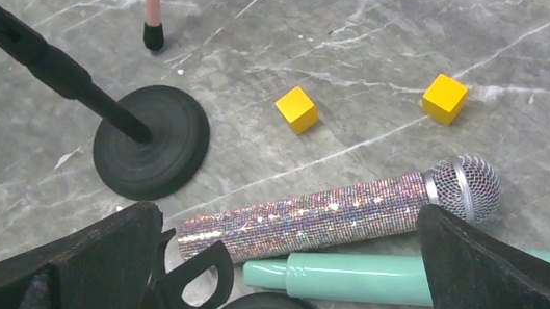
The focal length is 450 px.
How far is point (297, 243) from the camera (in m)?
0.324
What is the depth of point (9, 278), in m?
0.084
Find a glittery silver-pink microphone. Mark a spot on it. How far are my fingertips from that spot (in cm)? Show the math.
Where the fingertips would meet: at (284, 215), depth: about 14.9 cm
Glittery silver-pink microphone: at (366, 211), depth: about 31.2 cm
Forward = object depth - fingertip depth = 31.2 - 14.9 = 16.3 cm
Right of the fingertips: about 5.0 cm
Down from the fingertips: about 1.8 cm
Distance = sqrt(forward^2 + right^2 + down^2) = sqrt(16.3^2 + 5.0^2 + 1.8^2) = 17.1 cm
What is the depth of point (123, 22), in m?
0.481
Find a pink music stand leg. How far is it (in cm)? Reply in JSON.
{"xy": [155, 40], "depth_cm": 44.2}
